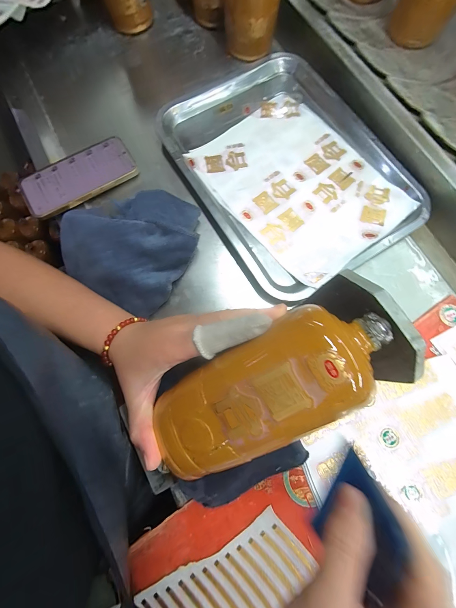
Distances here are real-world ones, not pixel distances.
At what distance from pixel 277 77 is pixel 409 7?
0.628 feet

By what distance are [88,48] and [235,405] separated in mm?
648

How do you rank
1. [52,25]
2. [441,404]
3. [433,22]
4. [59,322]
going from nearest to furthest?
[59,322] < [441,404] < [433,22] < [52,25]

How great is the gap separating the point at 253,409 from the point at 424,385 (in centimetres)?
23.7

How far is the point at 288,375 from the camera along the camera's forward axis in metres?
0.154

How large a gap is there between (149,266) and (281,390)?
213mm

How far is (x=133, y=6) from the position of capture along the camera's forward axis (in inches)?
15.83

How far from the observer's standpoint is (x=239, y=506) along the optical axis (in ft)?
0.835

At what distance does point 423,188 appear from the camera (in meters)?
0.331

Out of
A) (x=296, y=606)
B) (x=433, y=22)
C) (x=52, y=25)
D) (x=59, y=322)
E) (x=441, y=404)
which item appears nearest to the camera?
(x=296, y=606)

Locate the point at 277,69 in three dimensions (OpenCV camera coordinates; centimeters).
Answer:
(8.1, -38.1, 39.5)

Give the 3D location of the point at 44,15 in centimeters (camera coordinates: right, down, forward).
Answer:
(-34.7, -54.4, 45.8)

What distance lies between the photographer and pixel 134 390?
0.210 m

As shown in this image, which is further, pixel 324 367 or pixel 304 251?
pixel 304 251

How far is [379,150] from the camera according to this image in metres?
0.353

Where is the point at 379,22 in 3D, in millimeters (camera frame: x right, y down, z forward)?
(240, -448, 386)

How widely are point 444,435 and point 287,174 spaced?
37.3 centimetres

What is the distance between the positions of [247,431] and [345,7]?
25.39 inches

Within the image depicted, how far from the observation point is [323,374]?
148mm

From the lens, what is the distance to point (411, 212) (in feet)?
1.085

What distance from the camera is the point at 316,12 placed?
389mm

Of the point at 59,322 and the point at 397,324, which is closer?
the point at 397,324

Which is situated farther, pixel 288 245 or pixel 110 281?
pixel 288 245
